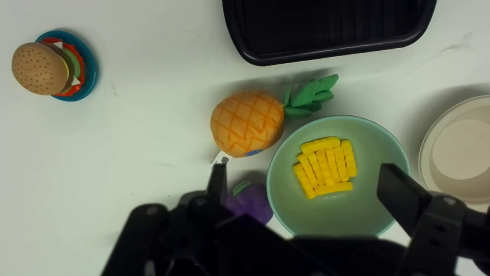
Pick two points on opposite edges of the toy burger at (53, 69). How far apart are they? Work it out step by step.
Physical size ≈ 9.3 cm
Edge pixels: (47, 95), (63, 31)
Size in pixels = sqrt((63 - 47)^2 + (95 - 31)^2) = 66 px
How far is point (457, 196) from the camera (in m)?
0.40
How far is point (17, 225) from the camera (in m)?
0.49
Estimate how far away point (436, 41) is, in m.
0.37
